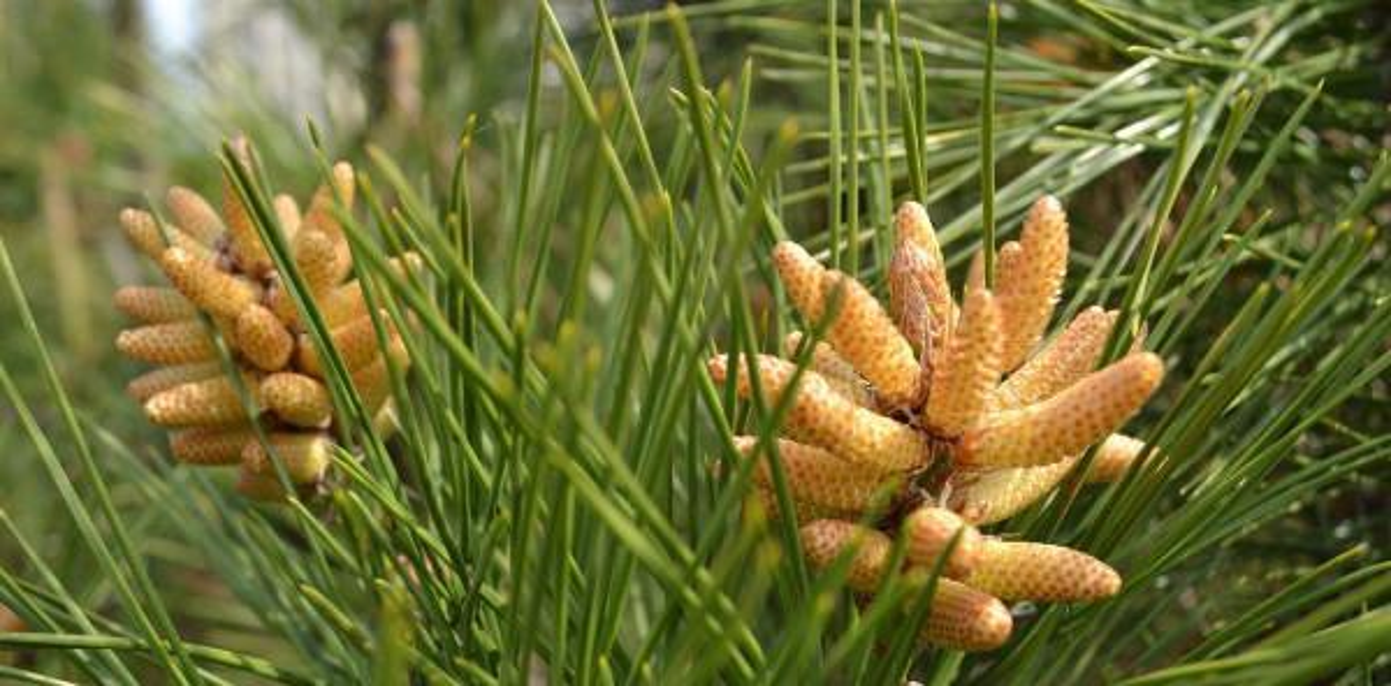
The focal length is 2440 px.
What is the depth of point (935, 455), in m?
0.271
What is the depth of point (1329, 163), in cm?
39.4
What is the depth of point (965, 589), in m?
0.263
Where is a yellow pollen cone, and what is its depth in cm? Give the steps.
Pixel: (831, 416)
Endpoints: (715, 358), (923, 464)
Size in pixels = √((923 − 715)² + (464 − 358)²) = 233 px
Physical size ≈ 2.5 cm
Distance = focal length × physical size / size in pixels = 2440 × 2.5 / 233 = 26.2 cm
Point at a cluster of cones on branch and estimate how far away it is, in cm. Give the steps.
Pixel: (947, 420)
Endpoints: (896, 216), (1002, 643)
Size in pixels = √((1002 − 896)² + (643 − 216)²) = 440 px
Physical size ≈ 4.8 cm
Distance = focal length × physical size / size in pixels = 2440 × 4.8 / 440 = 26.6 cm
